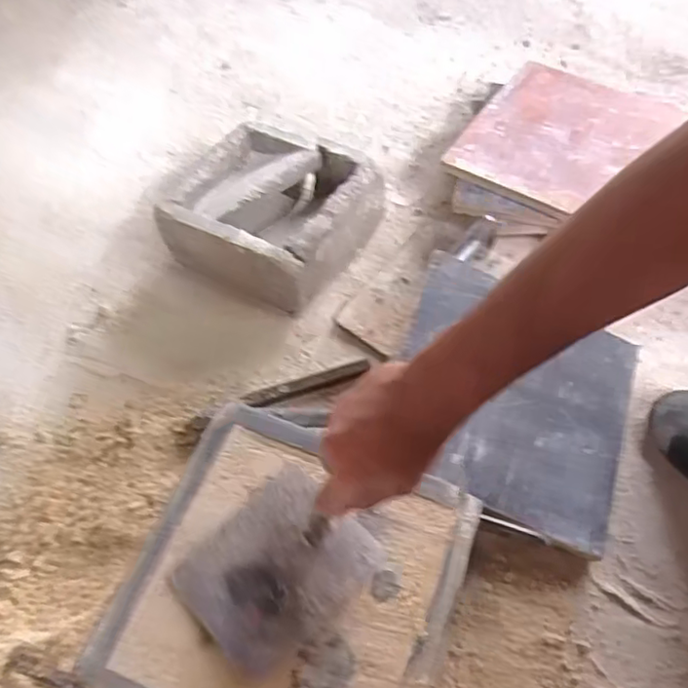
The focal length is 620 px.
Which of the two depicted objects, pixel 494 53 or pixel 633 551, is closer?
pixel 633 551

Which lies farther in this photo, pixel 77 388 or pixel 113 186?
pixel 113 186

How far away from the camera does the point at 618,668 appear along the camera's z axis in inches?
21.50

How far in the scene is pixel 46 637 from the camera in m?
0.518

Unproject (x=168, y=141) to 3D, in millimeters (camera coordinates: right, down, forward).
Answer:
(-254, -293, 902)

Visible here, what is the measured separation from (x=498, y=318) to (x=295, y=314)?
387 millimetres

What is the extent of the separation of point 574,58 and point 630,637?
84.8 centimetres

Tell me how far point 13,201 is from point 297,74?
45.5 cm

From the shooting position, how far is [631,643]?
1.824 ft

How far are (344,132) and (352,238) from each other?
231 mm

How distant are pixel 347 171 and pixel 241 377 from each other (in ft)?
0.918

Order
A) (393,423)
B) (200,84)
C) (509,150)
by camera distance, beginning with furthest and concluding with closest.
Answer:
1. (200,84)
2. (509,150)
3. (393,423)

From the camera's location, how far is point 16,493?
0.642m

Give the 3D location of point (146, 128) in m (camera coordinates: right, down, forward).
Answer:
(-0.288, -0.315, 0.910)

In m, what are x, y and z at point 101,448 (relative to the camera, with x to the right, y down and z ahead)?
(-0.255, 0.110, 0.658)

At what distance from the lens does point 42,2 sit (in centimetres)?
109.6

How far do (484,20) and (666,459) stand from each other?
78.4cm

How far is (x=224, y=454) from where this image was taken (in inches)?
20.82

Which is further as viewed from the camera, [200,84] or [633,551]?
[200,84]

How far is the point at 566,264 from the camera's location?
361 mm

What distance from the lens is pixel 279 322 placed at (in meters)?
0.737

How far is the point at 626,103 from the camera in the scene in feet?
2.712

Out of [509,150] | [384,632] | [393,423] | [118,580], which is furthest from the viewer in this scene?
[509,150]
